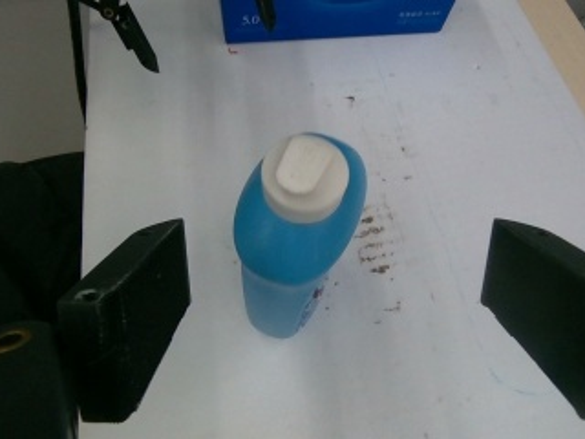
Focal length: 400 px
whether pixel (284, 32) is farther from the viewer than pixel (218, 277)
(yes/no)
Yes.
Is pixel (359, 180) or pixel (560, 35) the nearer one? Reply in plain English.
Between pixel (359, 180) and pixel (560, 35), the one more in the foreground is pixel (359, 180).
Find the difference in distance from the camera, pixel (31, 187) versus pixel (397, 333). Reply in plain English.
Relative to the camera, pixel (31, 187) is deeper than pixel (397, 333) by 0.124 m.
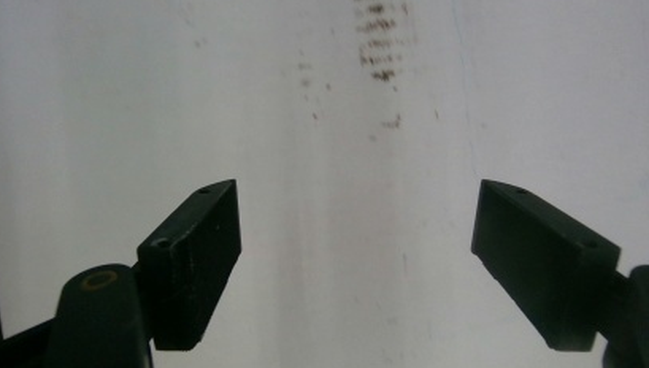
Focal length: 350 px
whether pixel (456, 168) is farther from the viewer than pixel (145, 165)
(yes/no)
Yes.
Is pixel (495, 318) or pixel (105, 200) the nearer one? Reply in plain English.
Between pixel (495, 318) and pixel (105, 200), the one more in the foreground is pixel (105, 200).
